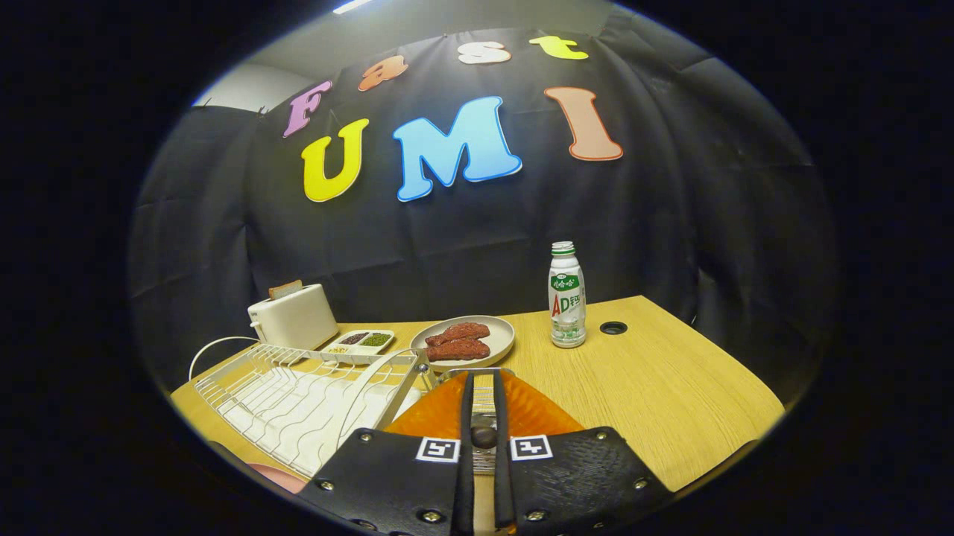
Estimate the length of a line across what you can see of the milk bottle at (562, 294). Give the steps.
Physical size ≈ 5.6 cm
Opposite edges: (547, 295), (585, 293)
Apparent size = √((585 - 547)² + (295 - 293)²) = 38 px
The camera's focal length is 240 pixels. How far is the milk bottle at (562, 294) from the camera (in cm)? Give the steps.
Depth = focal length × physical size / apparent size = 240 × 5.6 / 38 = 35.4 cm
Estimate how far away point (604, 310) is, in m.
0.478
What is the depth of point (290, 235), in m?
0.638
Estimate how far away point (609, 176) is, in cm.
49.2
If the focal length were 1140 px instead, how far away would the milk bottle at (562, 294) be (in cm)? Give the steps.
Depth = focal length × physical size / apparent size = 1140 × 5.6 / 38 = 168.0 cm
